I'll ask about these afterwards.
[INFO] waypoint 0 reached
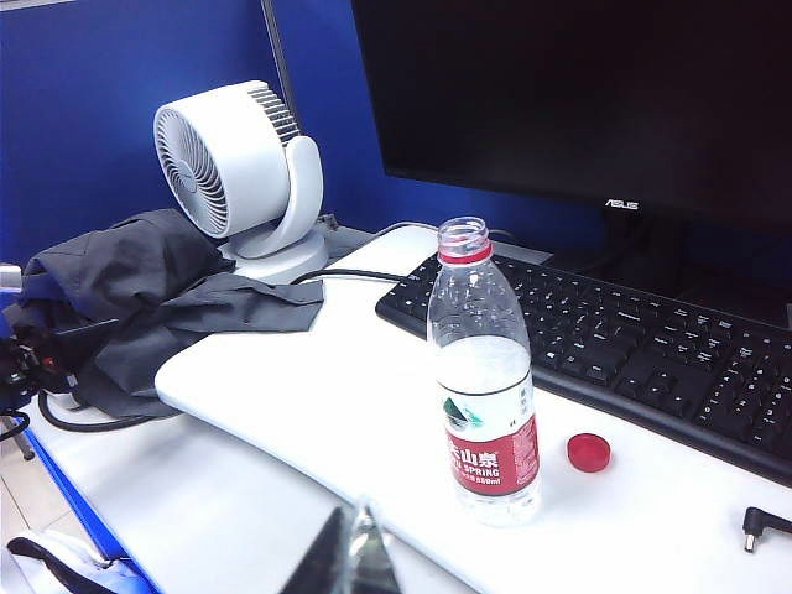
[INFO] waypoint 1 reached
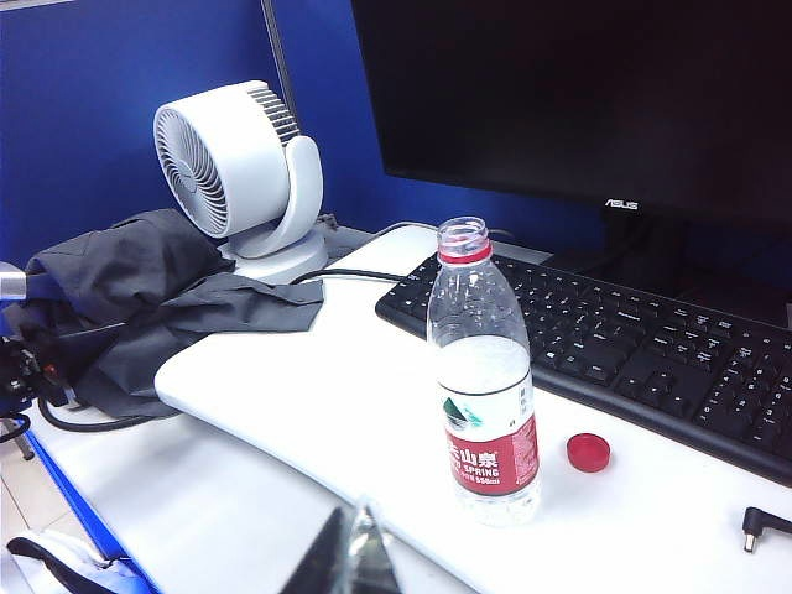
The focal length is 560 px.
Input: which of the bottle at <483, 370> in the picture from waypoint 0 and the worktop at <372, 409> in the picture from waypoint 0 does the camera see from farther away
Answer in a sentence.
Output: I think the worktop.
